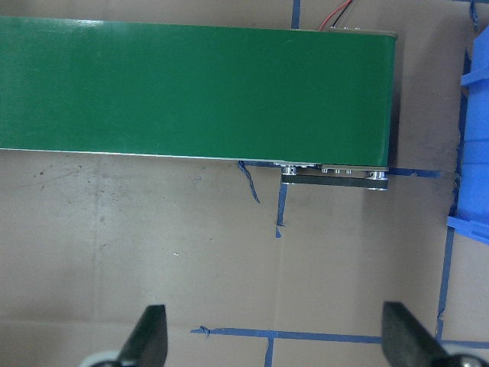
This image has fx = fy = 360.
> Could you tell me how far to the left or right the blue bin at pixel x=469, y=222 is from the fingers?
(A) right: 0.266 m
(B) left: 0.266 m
A
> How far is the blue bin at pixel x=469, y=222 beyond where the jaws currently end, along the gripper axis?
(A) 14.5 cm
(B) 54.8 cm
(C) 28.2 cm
C
